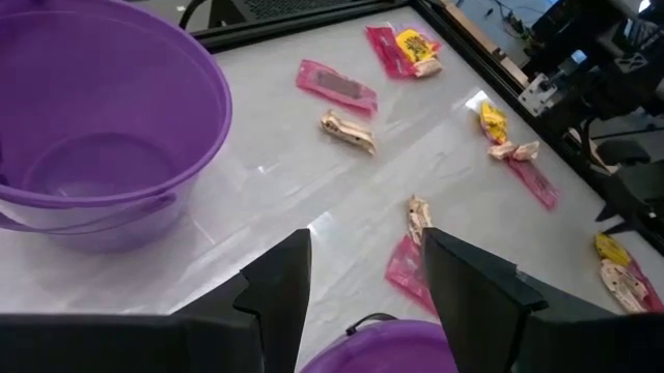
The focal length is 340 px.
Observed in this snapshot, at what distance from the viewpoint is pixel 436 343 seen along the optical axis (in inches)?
6.72

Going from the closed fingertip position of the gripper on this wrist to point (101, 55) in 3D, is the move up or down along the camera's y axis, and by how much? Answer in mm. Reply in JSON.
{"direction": "up", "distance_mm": 112}

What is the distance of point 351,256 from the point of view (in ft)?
1.080

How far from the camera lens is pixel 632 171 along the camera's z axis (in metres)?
0.421

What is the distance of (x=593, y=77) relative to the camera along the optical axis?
54.8cm

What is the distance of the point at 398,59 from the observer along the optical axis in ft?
1.778

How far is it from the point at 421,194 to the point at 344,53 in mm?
238

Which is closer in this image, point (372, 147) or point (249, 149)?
point (249, 149)

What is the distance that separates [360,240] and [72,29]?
0.280 m

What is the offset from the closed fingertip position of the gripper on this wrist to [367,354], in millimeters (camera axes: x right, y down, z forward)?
(5, 58, 47)

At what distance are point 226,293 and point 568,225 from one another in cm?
59.9

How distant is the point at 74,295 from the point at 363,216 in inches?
9.88

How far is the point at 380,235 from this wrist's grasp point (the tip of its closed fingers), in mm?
252

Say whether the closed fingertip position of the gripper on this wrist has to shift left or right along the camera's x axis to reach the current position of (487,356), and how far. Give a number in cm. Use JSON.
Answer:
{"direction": "right", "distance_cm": 2.1}

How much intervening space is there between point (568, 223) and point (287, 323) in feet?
1.921

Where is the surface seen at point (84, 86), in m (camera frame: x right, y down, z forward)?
(-0.180, -0.075, 0.240)

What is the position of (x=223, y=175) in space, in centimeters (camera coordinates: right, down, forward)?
(-10.4, -1.3, 31.4)

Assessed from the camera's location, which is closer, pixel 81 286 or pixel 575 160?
pixel 81 286

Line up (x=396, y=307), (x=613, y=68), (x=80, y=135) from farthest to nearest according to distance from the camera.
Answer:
1. (x=613, y=68)
2. (x=396, y=307)
3. (x=80, y=135)

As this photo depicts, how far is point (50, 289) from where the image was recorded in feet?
0.721

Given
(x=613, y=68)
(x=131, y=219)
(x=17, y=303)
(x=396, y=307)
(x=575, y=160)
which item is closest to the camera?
(x=131, y=219)

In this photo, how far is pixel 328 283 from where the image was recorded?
1.003 feet

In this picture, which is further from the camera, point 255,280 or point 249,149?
point 249,149

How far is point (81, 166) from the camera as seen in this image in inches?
10.31

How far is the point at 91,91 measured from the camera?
24.5 cm

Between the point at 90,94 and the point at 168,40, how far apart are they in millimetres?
78

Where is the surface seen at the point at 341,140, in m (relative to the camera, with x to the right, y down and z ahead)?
(0.009, -0.059, 0.402)
